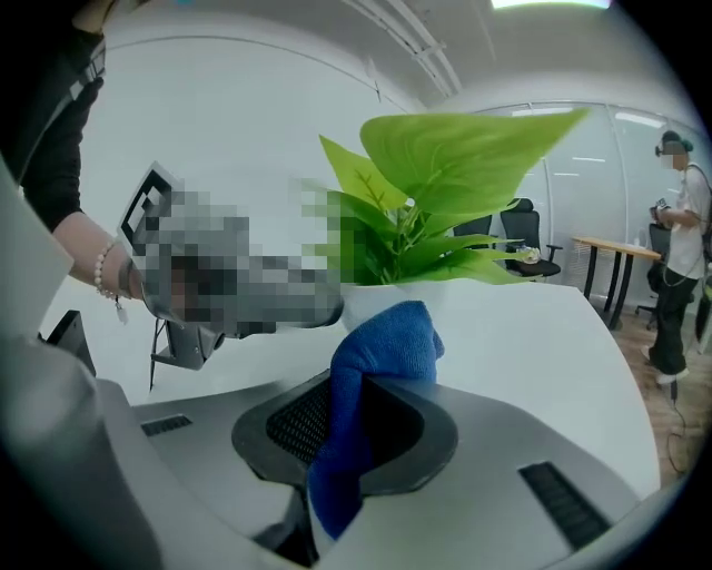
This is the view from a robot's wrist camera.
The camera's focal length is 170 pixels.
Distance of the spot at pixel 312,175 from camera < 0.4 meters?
no
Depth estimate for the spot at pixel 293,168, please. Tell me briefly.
About 0.659 meters.
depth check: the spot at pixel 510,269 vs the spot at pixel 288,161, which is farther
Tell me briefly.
The spot at pixel 510,269 is further away.
